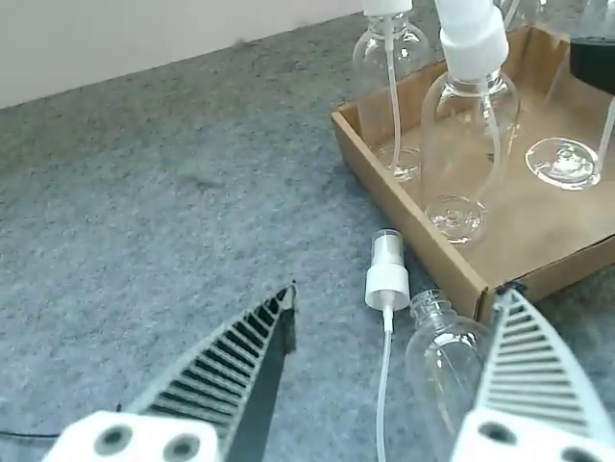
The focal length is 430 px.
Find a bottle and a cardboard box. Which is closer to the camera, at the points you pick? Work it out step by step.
Bottle: pixel (471, 106), depth ≈ 18.5 cm
Cardboard box: pixel (550, 236), depth ≈ 23.9 cm
Comparison: 18.5 < 23.9
Closer to the camera: bottle
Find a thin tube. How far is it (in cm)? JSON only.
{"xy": [382, 387], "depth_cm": 21.0}
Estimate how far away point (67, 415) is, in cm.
23.5
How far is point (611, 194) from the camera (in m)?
0.25
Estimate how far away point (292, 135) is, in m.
0.34
